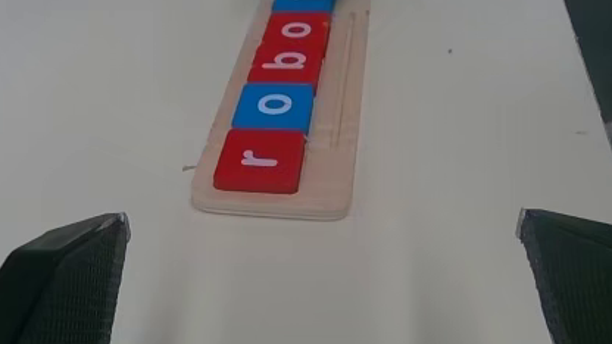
the red block seen at (x=262, y=160) width, estimated: 31 mm.
